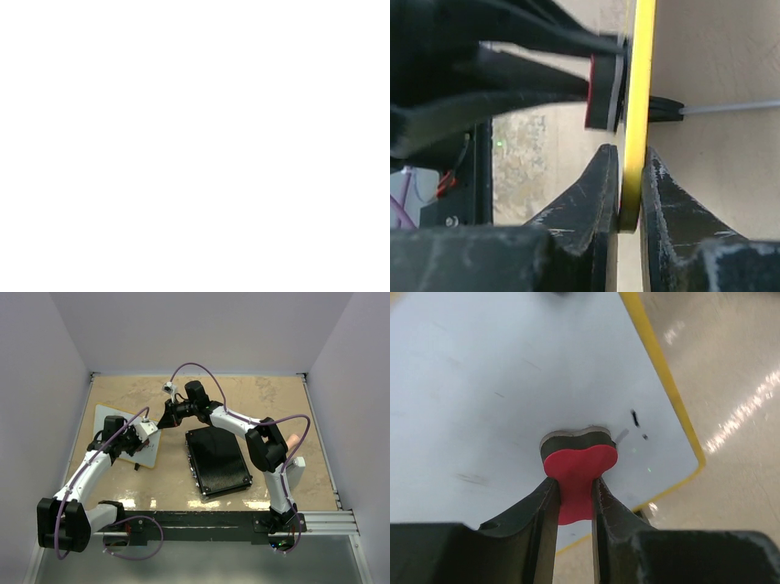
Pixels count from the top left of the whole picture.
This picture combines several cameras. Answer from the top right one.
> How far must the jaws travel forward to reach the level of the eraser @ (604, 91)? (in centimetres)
5.6 cm
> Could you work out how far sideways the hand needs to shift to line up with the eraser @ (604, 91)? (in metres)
Left by 0.013 m
